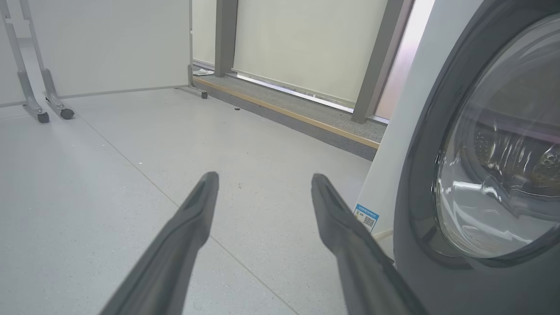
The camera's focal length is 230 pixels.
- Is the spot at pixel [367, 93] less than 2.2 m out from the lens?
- Yep.
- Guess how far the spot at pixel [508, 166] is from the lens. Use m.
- It's about 0.45 m away.
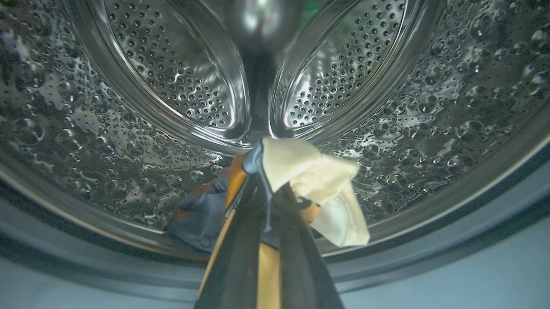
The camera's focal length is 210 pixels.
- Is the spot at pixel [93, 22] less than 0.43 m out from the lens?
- Yep.
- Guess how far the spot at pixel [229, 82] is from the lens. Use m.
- It's about 0.32 m away.
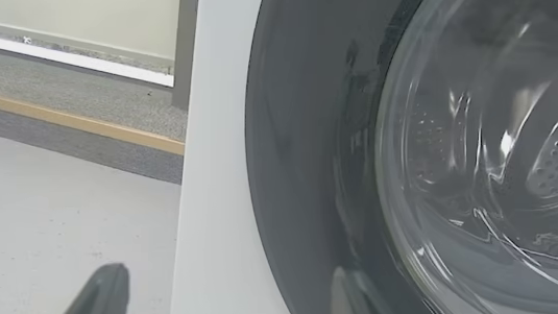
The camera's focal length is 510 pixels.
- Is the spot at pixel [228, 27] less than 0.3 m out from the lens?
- Nope.
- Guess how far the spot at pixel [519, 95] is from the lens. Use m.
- It's about 0.38 m away.
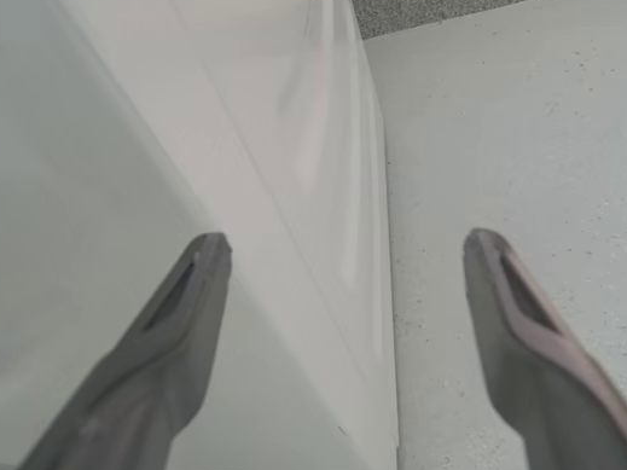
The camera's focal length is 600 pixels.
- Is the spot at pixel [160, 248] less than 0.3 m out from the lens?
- Yep.
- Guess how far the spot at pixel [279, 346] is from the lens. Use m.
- It's about 0.24 m away.
